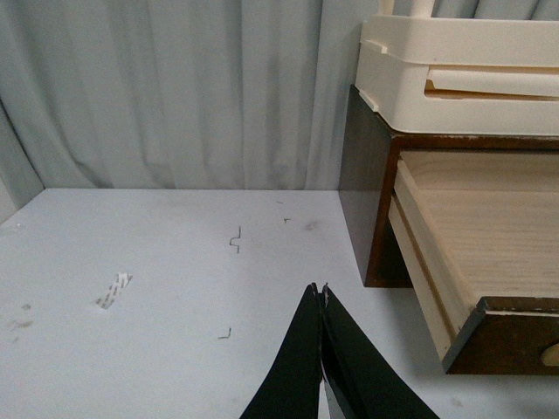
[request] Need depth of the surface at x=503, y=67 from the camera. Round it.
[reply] Close to 33cm.
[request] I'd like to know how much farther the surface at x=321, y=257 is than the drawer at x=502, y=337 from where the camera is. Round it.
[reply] Depth difference is 32cm.
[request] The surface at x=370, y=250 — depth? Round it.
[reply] Roughly 44cm.
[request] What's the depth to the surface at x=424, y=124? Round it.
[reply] Its depth is about 35cm.
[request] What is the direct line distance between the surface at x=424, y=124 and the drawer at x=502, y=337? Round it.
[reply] Just about 22cm.
